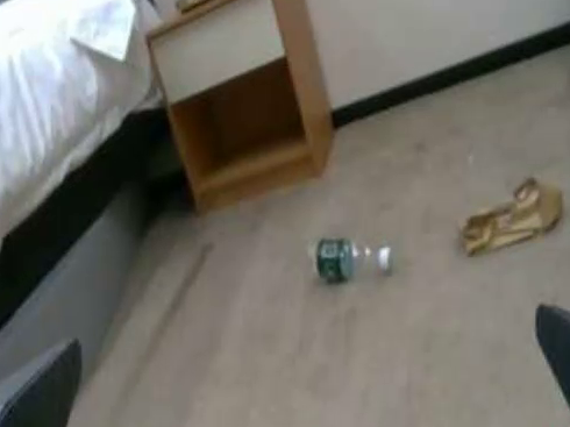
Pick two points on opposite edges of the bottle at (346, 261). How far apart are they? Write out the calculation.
Real span ≈ 15.3 cm
Edge pixels: (314, 260), (392, 264)
Apparent span = √((392 − 314)² + (264 − 260)²) = 78 px
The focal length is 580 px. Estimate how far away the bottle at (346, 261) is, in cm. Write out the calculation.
Depth = focal length × real span ÷ apparent span = 580 × 15.3 ÷ 78 = 113.8 cm
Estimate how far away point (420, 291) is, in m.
1.029
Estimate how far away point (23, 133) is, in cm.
114.5
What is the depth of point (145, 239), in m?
1.823
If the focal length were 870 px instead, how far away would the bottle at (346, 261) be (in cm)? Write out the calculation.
Depth = focal length × real span ÷ apparent span = 870 × 15.3 ÷ 78 = 170.7 cm
